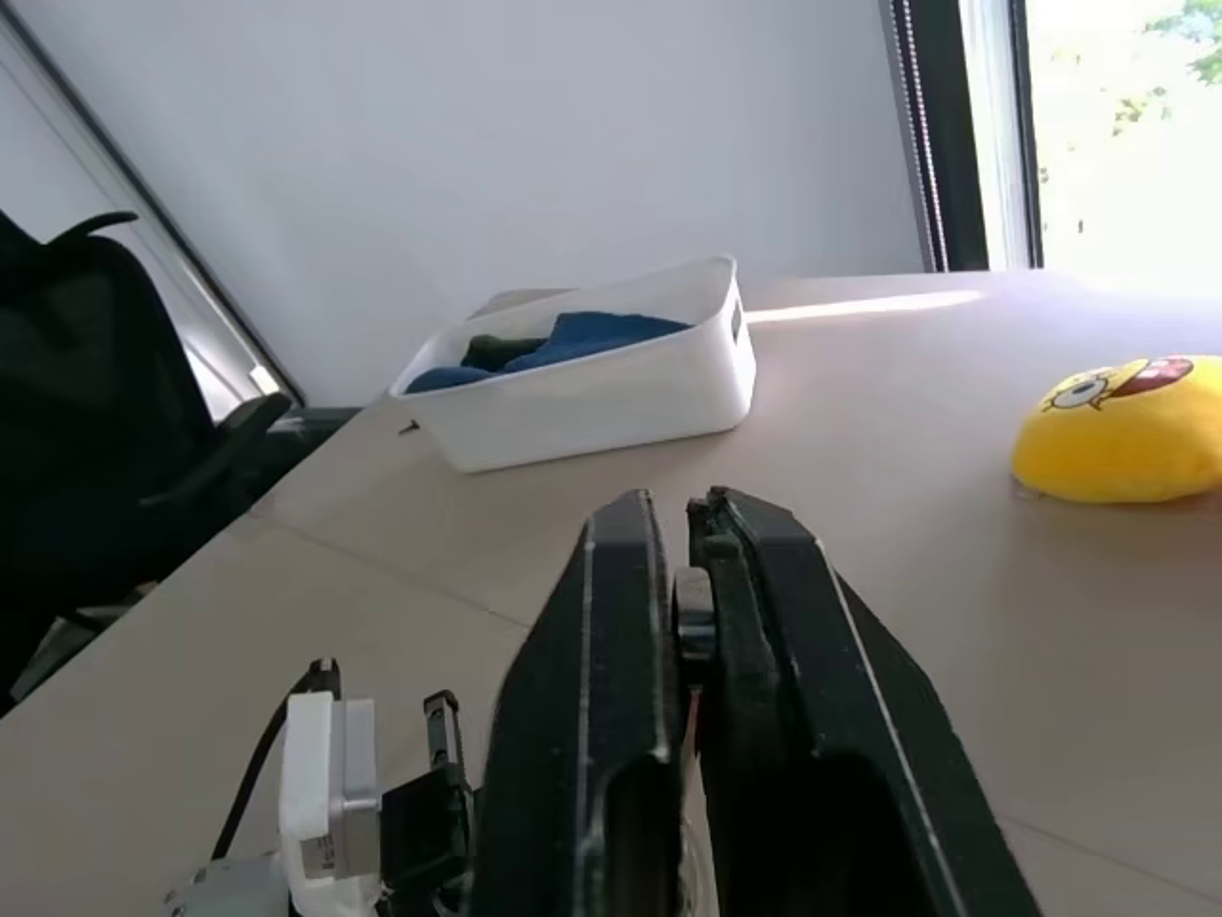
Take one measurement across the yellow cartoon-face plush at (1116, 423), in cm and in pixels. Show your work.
Actual size ≈ 6.2 cm
Edges: (1116, 367), (1116, 503)
Apparent size = 503 − 367 = 136 px
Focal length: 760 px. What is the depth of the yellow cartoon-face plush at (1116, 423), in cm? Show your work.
Depth = focal length × actual size ÷ apparent size = 760 × 6.2 ÷ 136 = 34.6 cm
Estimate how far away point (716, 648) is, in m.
0.067
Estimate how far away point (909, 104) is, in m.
0.623
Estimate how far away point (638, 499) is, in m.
0.087
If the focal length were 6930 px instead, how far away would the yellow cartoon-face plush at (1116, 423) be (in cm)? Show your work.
Depth = focal length × actual size ÷ apparent size = 6930 × 6.2 ÷ 136 = 315.9 cm
